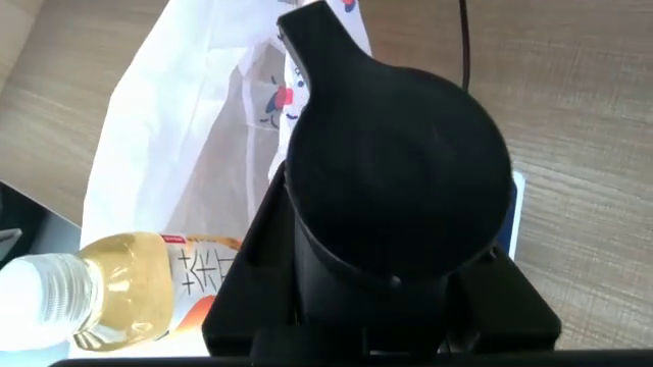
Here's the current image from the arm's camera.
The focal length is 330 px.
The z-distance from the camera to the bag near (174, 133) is 0.28 meters.
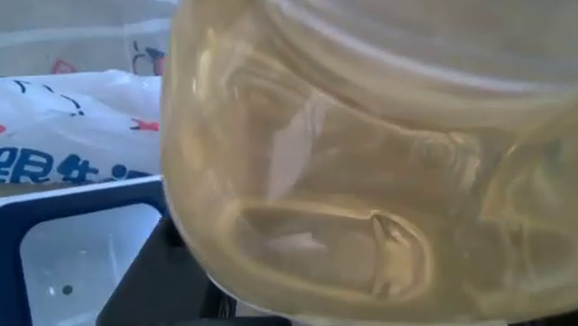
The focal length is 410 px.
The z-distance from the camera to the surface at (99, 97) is 0.25 meters.
